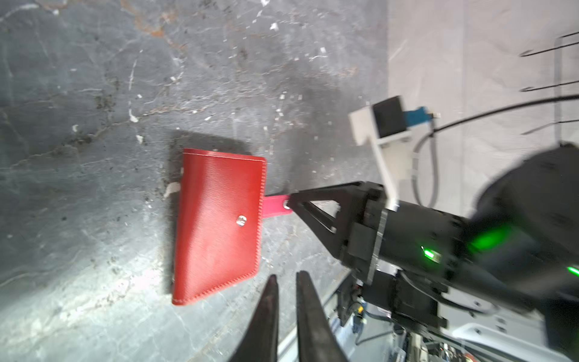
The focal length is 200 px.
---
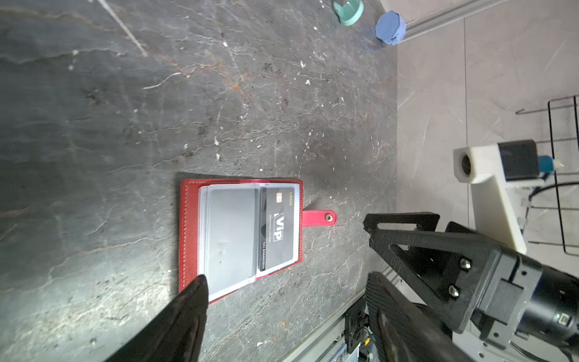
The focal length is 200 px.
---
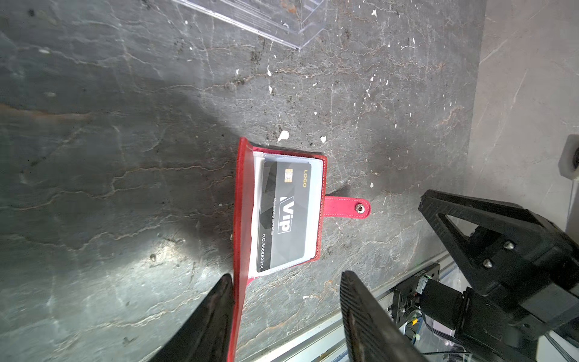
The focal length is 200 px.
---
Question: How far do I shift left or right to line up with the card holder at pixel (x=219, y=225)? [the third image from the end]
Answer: Approximately 5.4 centimetres to the left.

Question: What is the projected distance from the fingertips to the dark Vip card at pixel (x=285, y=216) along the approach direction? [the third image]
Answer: 8.5 centimetres more.

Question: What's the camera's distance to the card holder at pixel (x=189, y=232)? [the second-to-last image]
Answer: Close to 16.8 centimetres.

